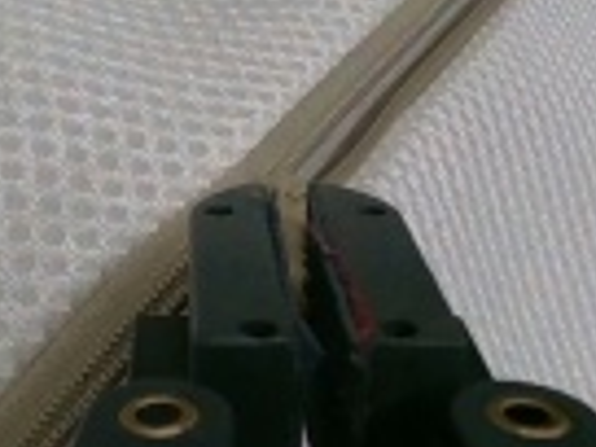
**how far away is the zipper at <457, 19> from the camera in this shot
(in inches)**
7.7

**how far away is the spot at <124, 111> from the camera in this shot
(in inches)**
5.3

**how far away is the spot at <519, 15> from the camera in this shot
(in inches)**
8.2

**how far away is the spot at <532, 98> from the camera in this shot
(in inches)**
7.9

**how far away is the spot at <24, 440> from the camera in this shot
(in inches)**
4.0

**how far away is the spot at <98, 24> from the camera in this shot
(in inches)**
6.2

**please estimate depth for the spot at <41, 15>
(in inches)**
6.1

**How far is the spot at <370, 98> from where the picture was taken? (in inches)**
6.7

